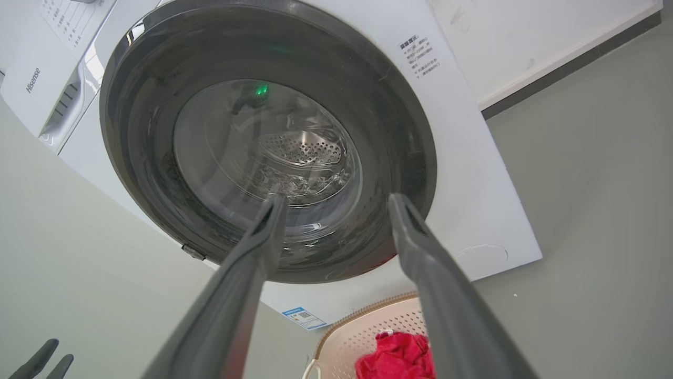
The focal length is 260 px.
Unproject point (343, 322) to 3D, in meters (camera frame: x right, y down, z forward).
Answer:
(0.021, 0.298, 0.558)

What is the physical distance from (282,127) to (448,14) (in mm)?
677

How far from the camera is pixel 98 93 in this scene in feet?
1.241

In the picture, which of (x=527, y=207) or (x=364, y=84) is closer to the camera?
(x=364, y=84)

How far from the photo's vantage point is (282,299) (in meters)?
0.661

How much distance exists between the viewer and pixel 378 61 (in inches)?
10.42

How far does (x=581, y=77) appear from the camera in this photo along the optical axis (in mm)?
783

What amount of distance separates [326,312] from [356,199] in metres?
0.400

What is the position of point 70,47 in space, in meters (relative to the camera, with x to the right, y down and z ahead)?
(-0.372, -0.195, 0.347)

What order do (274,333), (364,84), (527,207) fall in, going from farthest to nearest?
(274,333) → (527,207) → (364,84)

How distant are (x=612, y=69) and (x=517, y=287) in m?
0.747

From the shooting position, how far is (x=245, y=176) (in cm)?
48.3

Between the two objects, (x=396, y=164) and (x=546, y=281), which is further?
(x=546, y=281)

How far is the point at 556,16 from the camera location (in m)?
0.729

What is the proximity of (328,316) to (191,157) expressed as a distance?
1.742 ft

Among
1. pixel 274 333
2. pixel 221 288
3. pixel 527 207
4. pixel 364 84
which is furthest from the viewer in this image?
pixel 274 333

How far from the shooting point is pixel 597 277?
1.473 feet

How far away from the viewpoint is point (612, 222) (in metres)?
0.486

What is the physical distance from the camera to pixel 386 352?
1.807ft

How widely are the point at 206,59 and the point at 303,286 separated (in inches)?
19.73

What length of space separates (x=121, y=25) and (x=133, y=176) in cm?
22.0

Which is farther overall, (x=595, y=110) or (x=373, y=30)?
(x=595, y=110)

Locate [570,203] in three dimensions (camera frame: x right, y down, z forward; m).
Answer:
(0.538, 0.041, 0.567)
